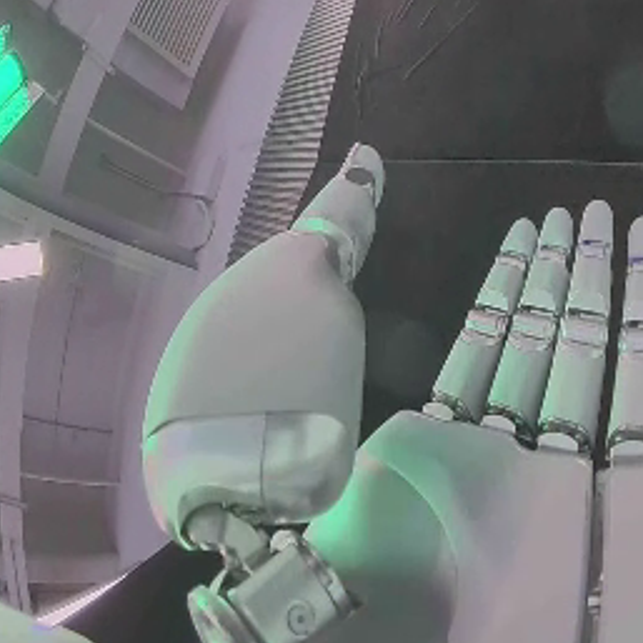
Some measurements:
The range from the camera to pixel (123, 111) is 63.0 inches.
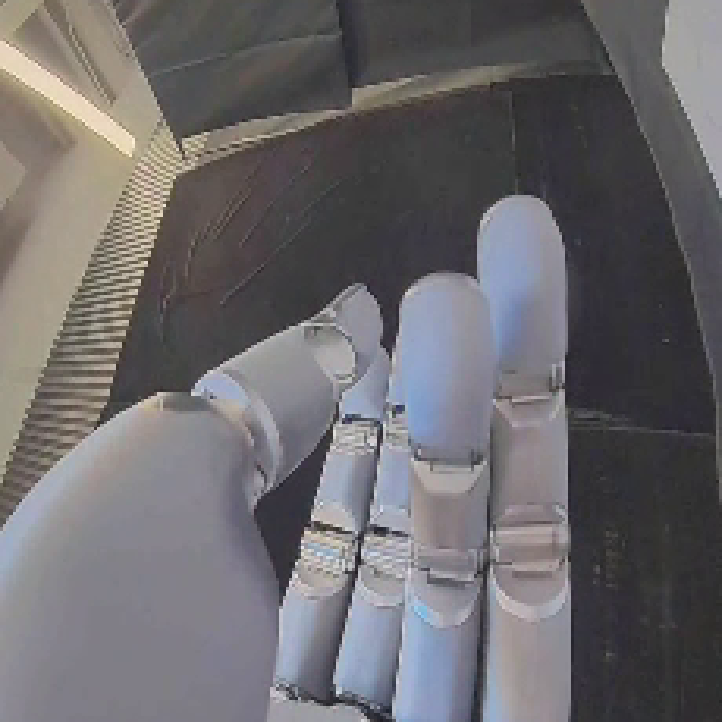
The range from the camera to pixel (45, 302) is 62.6 inches.
